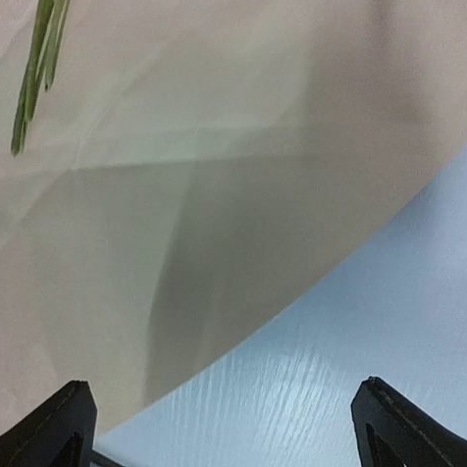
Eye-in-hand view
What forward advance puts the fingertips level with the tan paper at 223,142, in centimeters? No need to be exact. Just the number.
9
